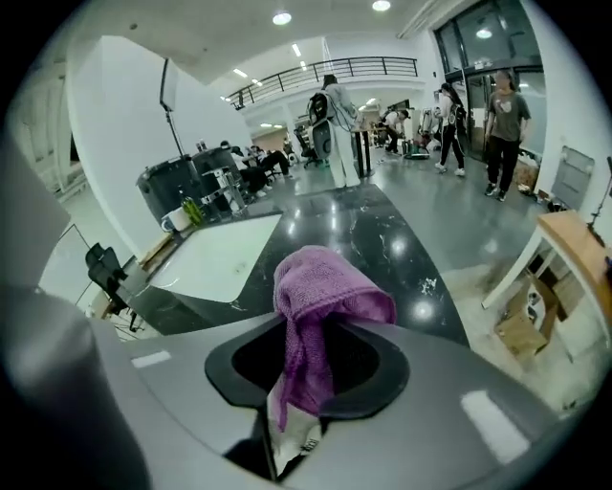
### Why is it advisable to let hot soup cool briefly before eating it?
Letting it cool briefly helps to prevent burns to the mouth.

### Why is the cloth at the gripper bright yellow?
It is purple, not yellow.

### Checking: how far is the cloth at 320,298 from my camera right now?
91 mm

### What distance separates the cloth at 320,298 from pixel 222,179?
538 mm

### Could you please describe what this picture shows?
A fisheye view shows a gripper at a dark, glossy table with a cloth in front of it, while several people stand, walk or sit in a large indoor workspace with a railed upper level.

